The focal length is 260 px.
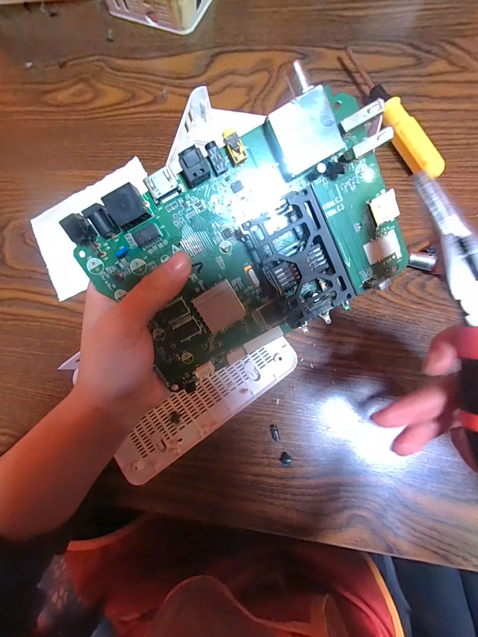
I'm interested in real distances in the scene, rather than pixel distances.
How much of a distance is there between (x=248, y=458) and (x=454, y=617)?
43.5cm

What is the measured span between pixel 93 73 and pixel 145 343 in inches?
13.85

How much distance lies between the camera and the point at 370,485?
0.683ft

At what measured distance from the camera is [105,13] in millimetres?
309

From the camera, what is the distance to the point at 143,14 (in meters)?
0.29

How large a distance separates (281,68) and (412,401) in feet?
1.11

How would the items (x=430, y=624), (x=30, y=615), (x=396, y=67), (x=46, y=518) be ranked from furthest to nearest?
(x=430, y=624) → (x=396, y=67) → (x=30, y=615) → (x=46, y=518)

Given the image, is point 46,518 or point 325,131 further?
point 46,518

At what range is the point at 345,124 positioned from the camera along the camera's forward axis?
0.12 meters

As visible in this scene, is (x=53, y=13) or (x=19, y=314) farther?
(x=53, y=13)

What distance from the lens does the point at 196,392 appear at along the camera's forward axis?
0.23 meters

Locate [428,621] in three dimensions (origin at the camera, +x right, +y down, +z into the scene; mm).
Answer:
(285, 455, 395)

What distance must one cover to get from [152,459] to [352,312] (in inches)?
8.49

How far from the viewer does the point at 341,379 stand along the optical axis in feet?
0.73

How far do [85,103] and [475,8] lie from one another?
0.41 m

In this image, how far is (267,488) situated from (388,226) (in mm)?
213

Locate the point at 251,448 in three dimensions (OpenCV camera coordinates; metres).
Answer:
(0.011, 0.110, 0.223)

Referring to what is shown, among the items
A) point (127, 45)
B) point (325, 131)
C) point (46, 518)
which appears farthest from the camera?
point (127, 45)

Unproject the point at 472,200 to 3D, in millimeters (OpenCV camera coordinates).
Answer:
(207, -105, 233)

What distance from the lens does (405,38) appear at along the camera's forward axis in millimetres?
264

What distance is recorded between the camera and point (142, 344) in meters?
0.14

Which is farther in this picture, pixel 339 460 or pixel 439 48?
pixel 439 48

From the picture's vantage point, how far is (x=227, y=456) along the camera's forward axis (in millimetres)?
225
